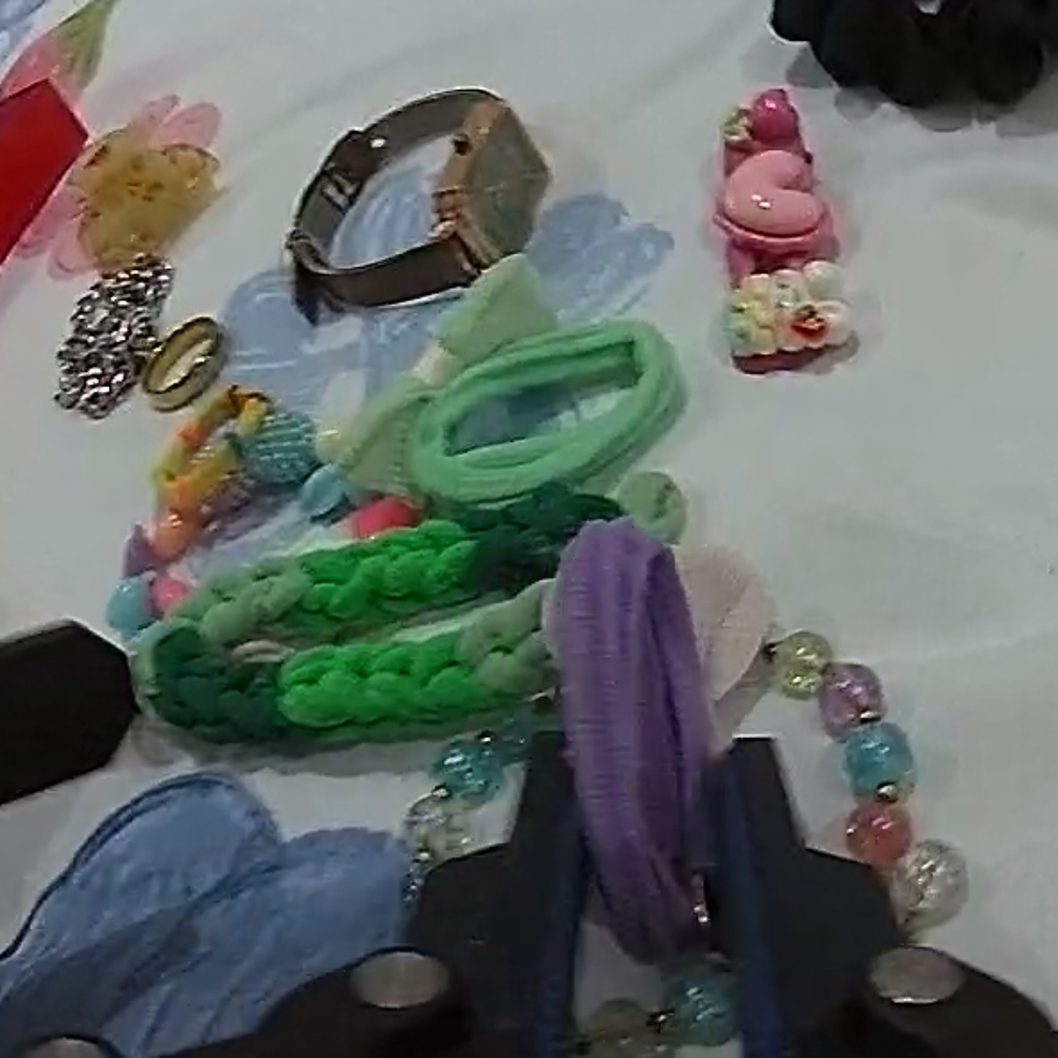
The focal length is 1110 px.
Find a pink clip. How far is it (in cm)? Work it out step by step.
Pixel: (772, 219)
Endpoints: (724, 237), (833, 217)
Size in the image = √((833 − 724)² + (237 − 217)²) = 111 px
Physical size ≈ 1.9 cm
Depth = focal length × physical size ÷ size in the image = 1110 × 1.9 ÷ 111 = 19.0 cm
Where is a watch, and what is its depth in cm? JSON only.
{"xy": [484, 210], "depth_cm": 20.9}
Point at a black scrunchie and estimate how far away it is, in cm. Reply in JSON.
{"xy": [921, 0], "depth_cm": 19.7}
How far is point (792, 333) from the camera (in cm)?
17.4
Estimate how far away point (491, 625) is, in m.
0.14
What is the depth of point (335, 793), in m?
0.15
